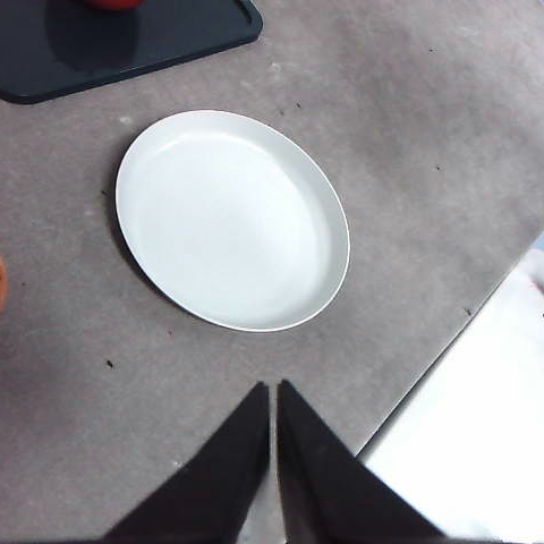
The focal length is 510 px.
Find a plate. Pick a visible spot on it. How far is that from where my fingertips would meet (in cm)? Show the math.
Where the fingertips would meet: at (277, 396), depth ≈ 12.3 cm
Plate: at (234, 223), depth ≈ 39.8 cm
Ahead = object depth - fingertip depth = 39.8 - 12.3 = 27.5 cm
Right of the fingertips ≈ -3.2 cm
Down from the fingertips ≈ -6.8 cm
Distance = √(ahead² + right² + down²) = √(27.5² + (-3.2)² + (-6.8)²) = 28.5 cm
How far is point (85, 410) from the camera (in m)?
0.301
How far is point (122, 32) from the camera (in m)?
0.424
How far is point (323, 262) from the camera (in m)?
0.417
